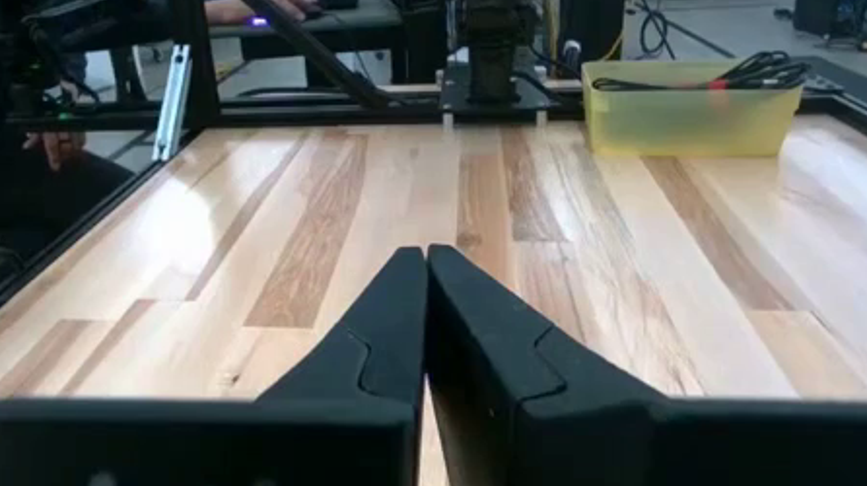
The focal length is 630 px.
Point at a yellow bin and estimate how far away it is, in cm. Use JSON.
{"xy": [648, 123], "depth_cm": 59.5}
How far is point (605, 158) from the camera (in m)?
0.61
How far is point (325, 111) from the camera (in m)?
0.77
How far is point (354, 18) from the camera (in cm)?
116.2
